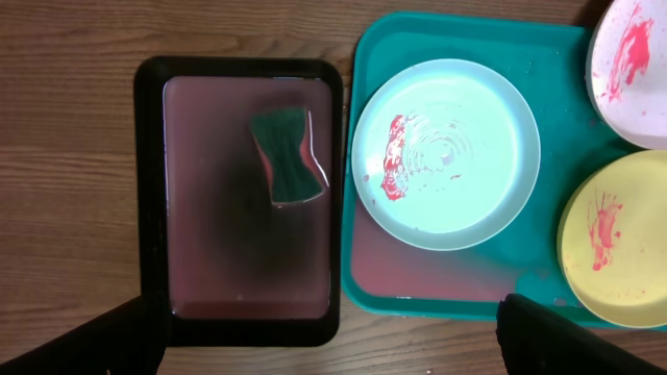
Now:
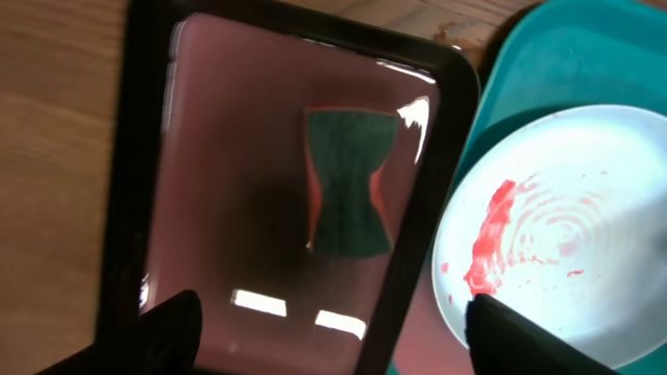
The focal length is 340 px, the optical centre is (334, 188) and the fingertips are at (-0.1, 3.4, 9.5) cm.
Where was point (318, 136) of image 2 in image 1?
[259, 130]
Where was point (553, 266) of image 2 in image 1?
[440, 172]
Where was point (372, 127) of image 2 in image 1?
[289, 115]
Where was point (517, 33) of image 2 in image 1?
[364, 42]
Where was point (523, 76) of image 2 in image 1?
[379, 63]
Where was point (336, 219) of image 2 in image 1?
[282, 178]
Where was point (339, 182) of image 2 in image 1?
[278, 154]
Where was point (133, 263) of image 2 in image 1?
[159, 243]
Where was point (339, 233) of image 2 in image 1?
[286, 187]
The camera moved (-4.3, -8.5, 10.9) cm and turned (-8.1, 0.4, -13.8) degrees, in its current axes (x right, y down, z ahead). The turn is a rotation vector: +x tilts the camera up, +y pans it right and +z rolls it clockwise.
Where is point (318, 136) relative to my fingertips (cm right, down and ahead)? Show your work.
Match in image 1: (259, 130)
Lens distortion: small
With the camera's turn undone = (259, 130) rotated by (8.1, -0.4, 13.8) degrees = (276, 62)
Shift in y = 62 − 136 = -74 px
Pixels from centre = 62 − 188 = -126 px
Depth = (focal length × move down − pixels from centre × move ahead) ÷ shift = (340 × (-8.5) − (-126) × 10.9) ÷ (-74) = (-2890 − (-1373.4)) ÷ (-74) = -1516.6 ÷ (-74) = 20.5 cm
Right of the camera = (x − centre x) × depth ÷ focal length = (318 − 334) × 20.5 ÷ 340 = -1.0 cm
Down from the camera = (y − centre y) × depth ÷ focal length = (136 − 188) × 20.5 ÷ 340 = -3.1 cm
Offset = (right, down, depth) − fingertips = (-1.0, -3.1, 20.5) − (-0.1, 3.4, 9.5) = (-0.9, -6.5, 11.0) cm
Between the fingers? no
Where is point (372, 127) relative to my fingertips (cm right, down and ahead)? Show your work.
Match in image 1: (289, 115)
Lens distortion: small
With the camera's turn undone = (289, 115) rotated by (8.1, -0.4, 13.8) degrees = (310, 54)
Shift in y = 54 − 127 = -73 px
Pixels from centre = 54 − 188 = -134 px
Depth = (focal length × move down − pixels from centre × move ahead) ÷ shift = (340 × (-8.5) − (-134) × 10.9) ÷ (-73) = (-2890 − (-1460.6)) ÷ (-73) = -1429.4 ÷ (-73) = 19.6 cm
Right of the camera = (x − centre x) × depth ÷ focal length = (372 − 334) × 19.6 ÷ 340 = 2.2 cm
Down from the camera = (y − centre y) × depth ÷ focal length = (127 − 188) × 19.6 ÷ 340 = -3.5 cm
Offset = (right, down, depth) − fingertips = (2.2, -3.5, 19.6) − (-0.1, 3.4, 9.5) = (2.3, -6.9, 10.1) cm
Between the fingers? no
